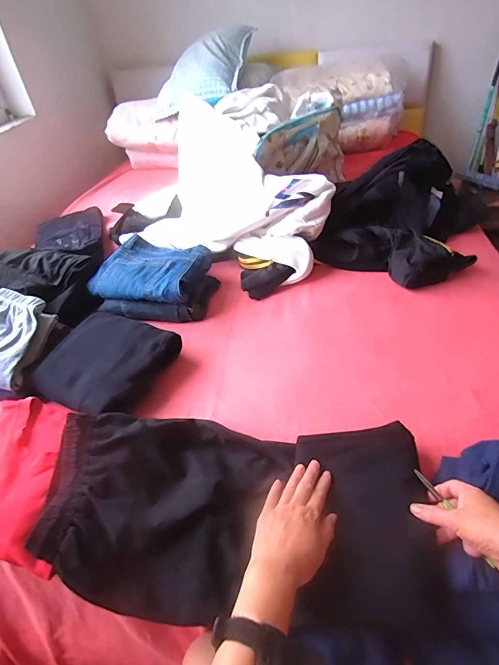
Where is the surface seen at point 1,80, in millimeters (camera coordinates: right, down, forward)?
(-869, -881, 1324)

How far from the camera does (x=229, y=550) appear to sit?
0.498m

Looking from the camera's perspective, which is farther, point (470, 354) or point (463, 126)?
point (463, 126)

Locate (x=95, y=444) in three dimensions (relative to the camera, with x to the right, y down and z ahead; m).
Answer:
(-0.219, 0.160, 0.537)

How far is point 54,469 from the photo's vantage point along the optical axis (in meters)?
0.544

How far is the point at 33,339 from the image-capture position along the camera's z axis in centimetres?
70.4

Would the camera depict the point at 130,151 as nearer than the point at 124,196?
No

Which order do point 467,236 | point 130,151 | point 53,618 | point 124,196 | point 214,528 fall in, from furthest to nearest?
point 130,151
point 124,196
point 467,236
point 53,618
point 214,528

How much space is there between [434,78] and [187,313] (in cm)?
176.8

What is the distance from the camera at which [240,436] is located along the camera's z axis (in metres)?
0.607

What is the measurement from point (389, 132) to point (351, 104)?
192 millimetres

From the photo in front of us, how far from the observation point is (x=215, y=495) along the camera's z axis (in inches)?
20.34

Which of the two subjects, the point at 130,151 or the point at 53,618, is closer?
the point at 53,618

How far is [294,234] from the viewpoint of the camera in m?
0.898

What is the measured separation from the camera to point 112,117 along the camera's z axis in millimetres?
1477

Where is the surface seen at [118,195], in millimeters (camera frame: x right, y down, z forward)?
(-473, -492, 1362)

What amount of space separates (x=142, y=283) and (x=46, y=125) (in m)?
1.064

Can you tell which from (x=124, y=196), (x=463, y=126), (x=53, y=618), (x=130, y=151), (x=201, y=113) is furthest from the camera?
(x=463, y=126)

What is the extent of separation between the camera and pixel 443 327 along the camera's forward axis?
0.772m

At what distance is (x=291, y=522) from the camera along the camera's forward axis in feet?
1.489

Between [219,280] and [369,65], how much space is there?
3.999 feet

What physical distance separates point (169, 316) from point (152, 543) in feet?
1.565

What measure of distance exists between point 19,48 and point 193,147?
768 mm
